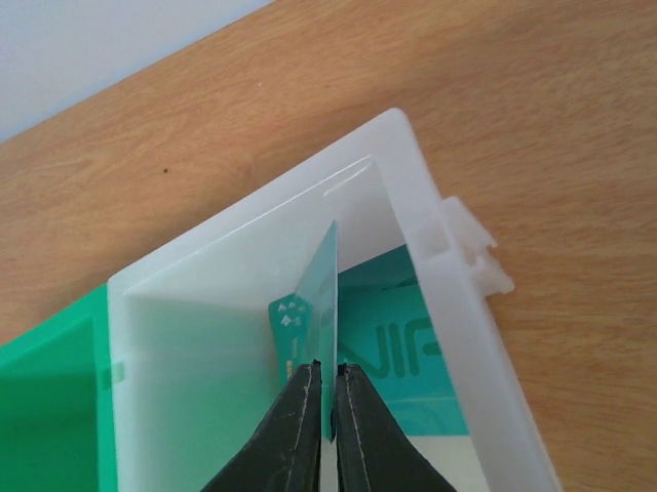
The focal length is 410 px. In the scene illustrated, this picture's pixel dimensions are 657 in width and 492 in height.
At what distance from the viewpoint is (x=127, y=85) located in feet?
1.08

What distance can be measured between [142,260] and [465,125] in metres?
0.14

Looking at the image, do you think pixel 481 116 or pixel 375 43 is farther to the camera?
pixel 375 43

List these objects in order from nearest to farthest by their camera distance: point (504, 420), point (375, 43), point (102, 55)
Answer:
point (504, 420), point (375, 43), point (102, 55)

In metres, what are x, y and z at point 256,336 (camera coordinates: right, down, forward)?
(-0.032, 0.043, 0.184)

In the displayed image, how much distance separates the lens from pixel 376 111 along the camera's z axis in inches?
7.60

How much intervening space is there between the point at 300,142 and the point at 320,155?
0.12 meters

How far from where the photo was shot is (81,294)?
12.01 inches

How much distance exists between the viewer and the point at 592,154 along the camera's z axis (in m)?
0.14

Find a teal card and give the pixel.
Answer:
(313, 297)

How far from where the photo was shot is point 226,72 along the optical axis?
0.856 ft

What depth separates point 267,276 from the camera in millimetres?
157

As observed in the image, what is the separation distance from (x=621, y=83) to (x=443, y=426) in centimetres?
13.5

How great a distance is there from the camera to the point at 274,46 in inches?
9.47

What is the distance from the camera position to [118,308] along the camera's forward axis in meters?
0.14

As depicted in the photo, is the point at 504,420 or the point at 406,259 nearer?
the point at 504,420

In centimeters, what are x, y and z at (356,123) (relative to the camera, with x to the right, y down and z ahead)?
(1.5, -5.9, 19.8)

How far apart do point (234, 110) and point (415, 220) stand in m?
0.19

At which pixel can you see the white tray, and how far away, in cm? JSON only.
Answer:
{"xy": [441, 256], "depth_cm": 8.3}
